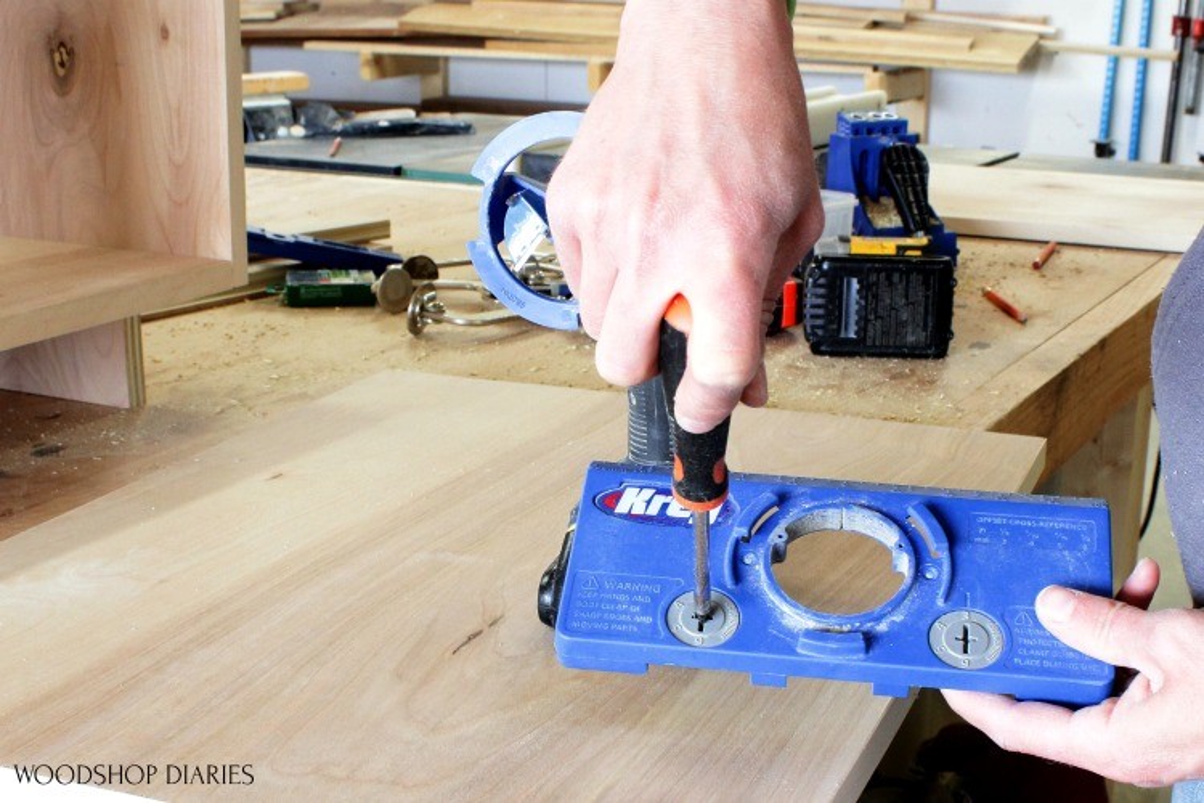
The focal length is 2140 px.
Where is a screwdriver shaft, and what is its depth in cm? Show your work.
Pixel: (702, 564)
Edges: (702, 513), (702, 619)
Apparent size = 619 - 513 = 106 px
Real size ≈ 4.1 cm
Depth = focal length × real size / apparent size = 2140 × 4.1 / 106 = 82.8 cm
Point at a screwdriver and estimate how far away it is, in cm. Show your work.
Pixel: (692, 453)
Edges: (673, 299), (702, 627)
Apparent size = √((702 - 673)² + (627 - 299)²) = 329 px
Real size ≈ 12.4 cm
Depth = focal length × real size / apparent size = 2140 × 12.4 / 329 = 80.7 cm
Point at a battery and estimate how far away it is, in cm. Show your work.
Pixel: (878, 305)
Edges: (803, 305), (952, 305)
Apparent size = 952 - 803 = 149 px
Real size ≈ 8.6 cm
Depth = focal length × real size / apparent size = 2140 × 8.6 / 149 = 123.5 cm
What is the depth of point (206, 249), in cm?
114.0
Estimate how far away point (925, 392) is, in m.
1.18
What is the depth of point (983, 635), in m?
0.83
